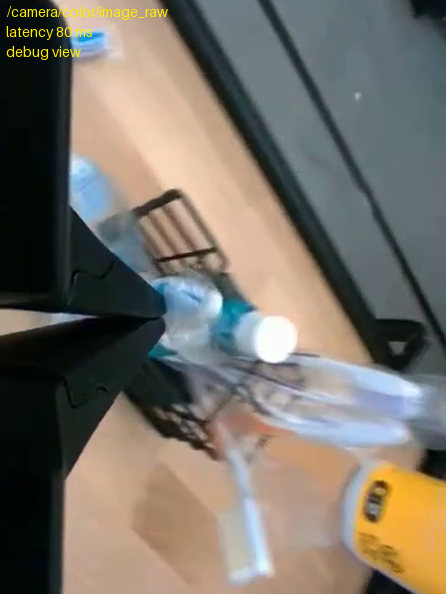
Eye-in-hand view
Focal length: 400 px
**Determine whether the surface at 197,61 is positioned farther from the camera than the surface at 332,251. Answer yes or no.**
No

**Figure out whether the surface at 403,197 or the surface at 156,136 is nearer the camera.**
surface at 156,136

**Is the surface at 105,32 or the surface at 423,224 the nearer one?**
surface at 105,32

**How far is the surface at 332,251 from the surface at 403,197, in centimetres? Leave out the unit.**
183.9

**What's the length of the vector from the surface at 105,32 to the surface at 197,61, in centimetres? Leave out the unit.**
8.2

